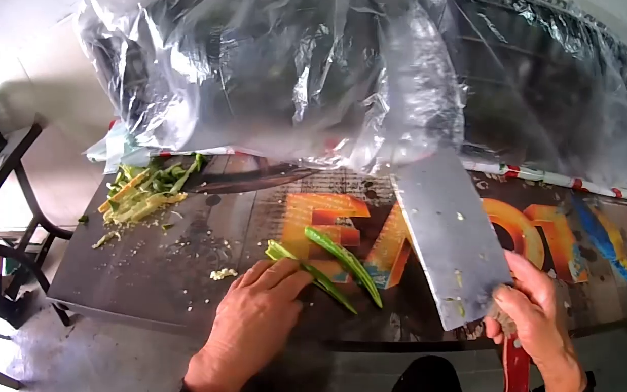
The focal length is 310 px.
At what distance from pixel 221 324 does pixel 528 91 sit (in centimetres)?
51.0

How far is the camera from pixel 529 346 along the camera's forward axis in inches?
8.38

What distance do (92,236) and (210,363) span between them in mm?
354

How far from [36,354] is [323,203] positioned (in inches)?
64.33

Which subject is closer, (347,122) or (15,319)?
(347,122)

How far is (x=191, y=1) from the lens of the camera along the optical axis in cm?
30.7

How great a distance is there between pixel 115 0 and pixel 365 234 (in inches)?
18.92

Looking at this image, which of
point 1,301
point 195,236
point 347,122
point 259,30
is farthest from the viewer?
point 1,301

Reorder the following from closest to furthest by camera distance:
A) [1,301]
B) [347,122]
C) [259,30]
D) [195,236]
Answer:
[259,30] → [347,122] → [195,236] → [1,301]

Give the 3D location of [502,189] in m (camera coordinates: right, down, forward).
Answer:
(0.297, -0.020, 0.425)

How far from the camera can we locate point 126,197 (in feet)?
1.46

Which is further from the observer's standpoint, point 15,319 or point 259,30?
point 15,319

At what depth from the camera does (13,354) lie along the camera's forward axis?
0.89 metres

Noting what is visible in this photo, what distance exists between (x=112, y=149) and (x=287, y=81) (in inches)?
17.81

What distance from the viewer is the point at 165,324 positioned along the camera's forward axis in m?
0.33

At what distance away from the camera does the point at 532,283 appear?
0.781 feet

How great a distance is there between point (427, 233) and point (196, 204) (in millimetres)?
324

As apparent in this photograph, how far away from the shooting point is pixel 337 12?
292 millimetres

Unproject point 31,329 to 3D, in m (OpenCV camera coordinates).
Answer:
(-1.485, 0.642, 1.012)

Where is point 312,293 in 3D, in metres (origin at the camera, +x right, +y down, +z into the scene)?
(0.000, 0.109, 0.341)

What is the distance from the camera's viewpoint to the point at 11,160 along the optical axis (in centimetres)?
78.1

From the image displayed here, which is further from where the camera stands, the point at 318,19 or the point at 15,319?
the point at 15,319

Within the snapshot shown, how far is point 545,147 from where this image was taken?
1.312ft
